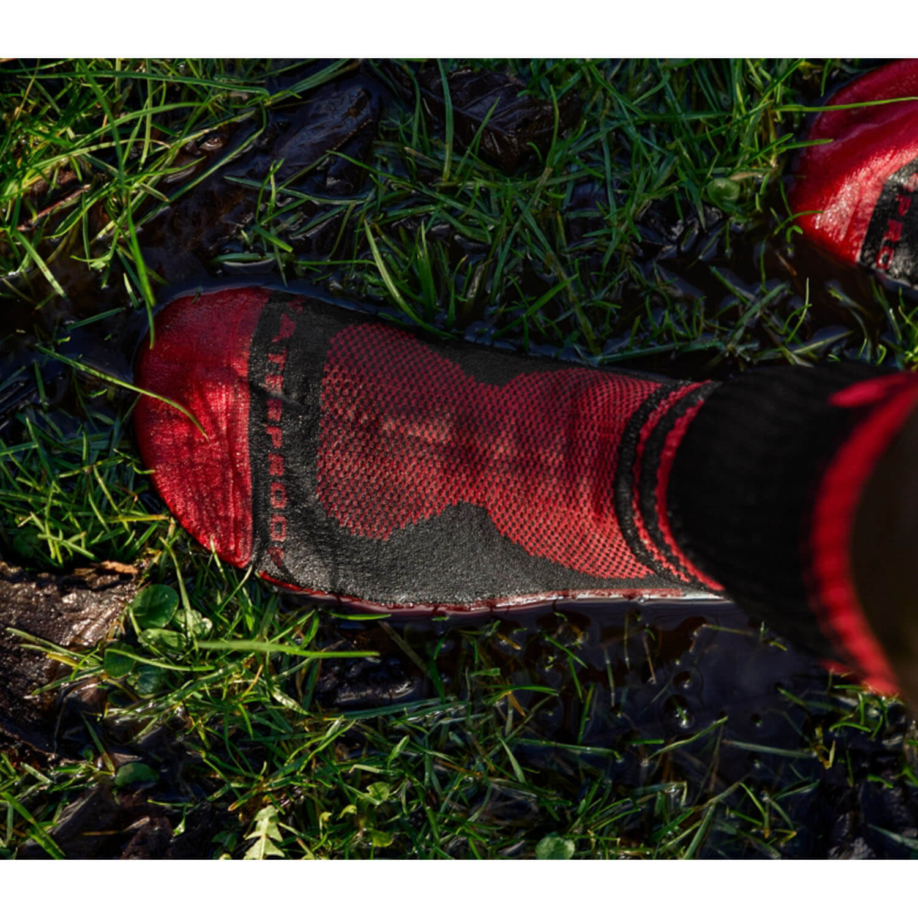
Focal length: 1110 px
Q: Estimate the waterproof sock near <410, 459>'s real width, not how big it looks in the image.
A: 8.8 cm
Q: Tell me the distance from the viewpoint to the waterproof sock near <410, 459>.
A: 36.3 cm
